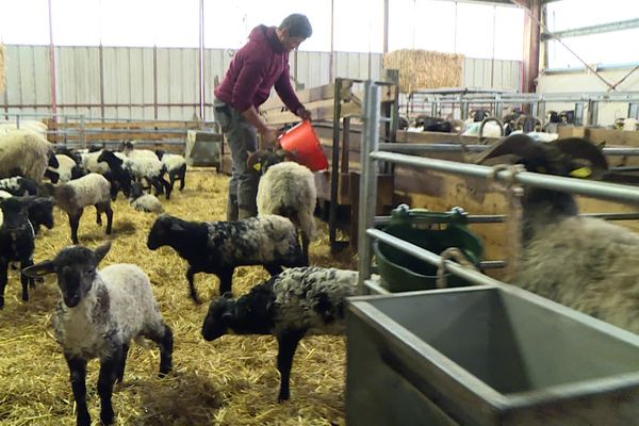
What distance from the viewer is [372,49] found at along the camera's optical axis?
21.8 meters

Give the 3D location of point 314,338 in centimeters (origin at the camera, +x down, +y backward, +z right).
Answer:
(83, -412, -3)

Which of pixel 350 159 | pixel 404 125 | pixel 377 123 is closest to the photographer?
pixel 377 123

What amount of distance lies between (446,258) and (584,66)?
65.9 ft

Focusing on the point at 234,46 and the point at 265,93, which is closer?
the point at 265,93

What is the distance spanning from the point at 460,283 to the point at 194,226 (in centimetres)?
262

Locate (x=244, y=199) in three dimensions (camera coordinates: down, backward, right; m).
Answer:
(-0.13, -5.96, -0.72)

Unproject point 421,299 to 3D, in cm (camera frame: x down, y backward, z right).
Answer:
(22, -161, 26)

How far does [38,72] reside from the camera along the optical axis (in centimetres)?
1897

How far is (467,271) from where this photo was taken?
2037 mm

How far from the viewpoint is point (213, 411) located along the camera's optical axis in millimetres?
3141

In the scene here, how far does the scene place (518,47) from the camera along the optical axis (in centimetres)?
2375

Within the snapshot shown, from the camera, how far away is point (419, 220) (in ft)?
9.74

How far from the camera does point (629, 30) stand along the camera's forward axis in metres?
18.2

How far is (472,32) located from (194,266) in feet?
69.3

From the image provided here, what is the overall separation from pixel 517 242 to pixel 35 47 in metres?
19.5

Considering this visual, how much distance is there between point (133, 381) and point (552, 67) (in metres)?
21.2

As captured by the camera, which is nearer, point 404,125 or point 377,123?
point 377,123

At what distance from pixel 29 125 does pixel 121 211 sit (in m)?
6.91

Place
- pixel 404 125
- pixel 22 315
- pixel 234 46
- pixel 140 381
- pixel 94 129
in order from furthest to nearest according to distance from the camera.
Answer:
pixel 234 46 → pixel 94 129 → pixel 404 125 → pixel 22 315 → pixel 140 381

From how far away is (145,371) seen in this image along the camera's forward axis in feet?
11.8

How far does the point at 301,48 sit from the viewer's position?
21.1 meters

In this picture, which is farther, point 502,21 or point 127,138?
point 502,21
